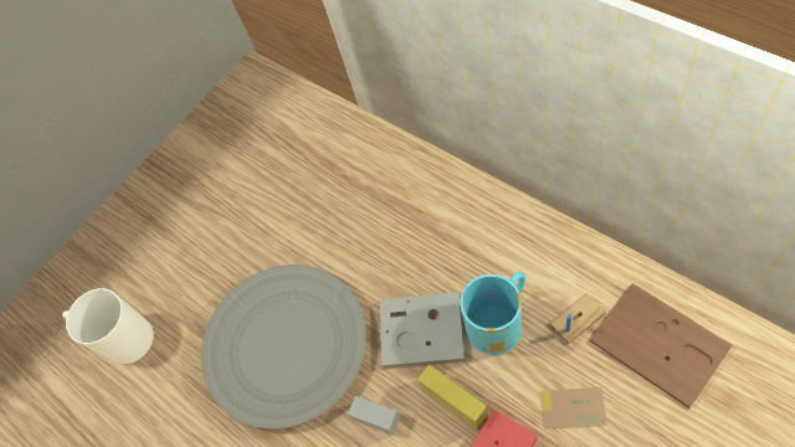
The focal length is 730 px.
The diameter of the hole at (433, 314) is 2 centimeters.
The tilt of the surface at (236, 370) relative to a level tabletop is 16°.
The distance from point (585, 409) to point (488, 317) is 19 centimeters.
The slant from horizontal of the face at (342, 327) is 20°.
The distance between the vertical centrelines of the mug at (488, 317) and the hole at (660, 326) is 24 centimeters.
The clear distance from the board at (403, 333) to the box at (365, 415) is 6 centimeters.
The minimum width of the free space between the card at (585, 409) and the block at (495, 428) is 2 centimeters.
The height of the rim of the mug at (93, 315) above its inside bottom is 10 centimeters.
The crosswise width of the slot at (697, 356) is 2 centimeters.
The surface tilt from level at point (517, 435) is 0°.
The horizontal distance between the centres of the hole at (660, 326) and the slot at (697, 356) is 6 centimeters.
